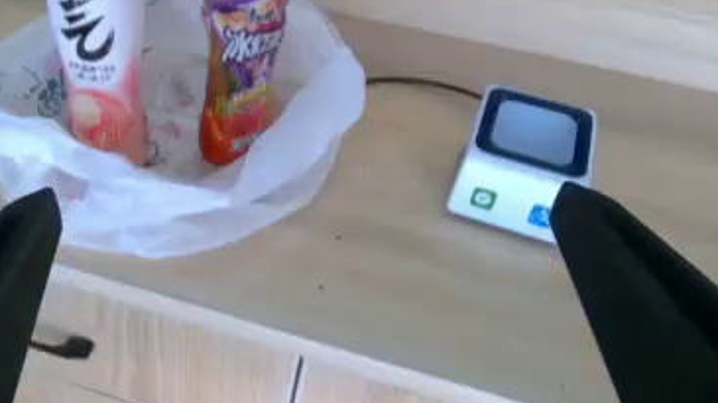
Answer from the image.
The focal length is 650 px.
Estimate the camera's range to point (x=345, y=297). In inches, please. I'd say 17.9 in.
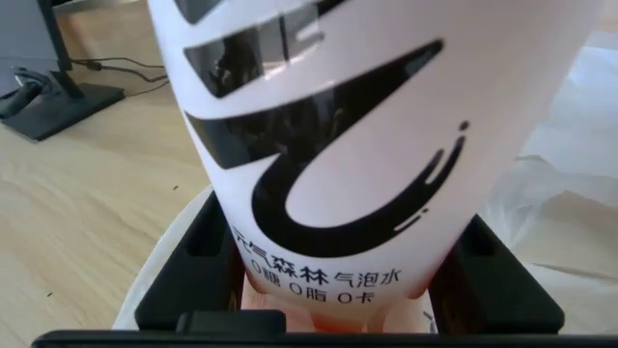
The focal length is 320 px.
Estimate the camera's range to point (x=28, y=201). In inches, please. I'd say 14.4 in.
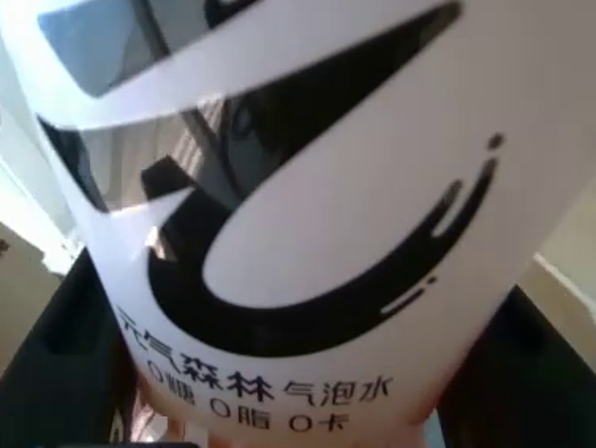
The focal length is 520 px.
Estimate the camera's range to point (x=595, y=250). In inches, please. I'd say 21.4 in.
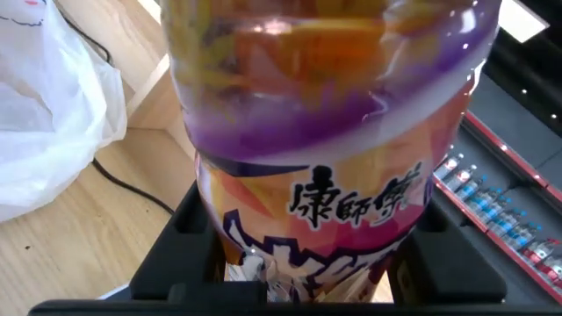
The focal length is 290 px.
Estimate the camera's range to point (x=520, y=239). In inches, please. I'd say 59.1 in.
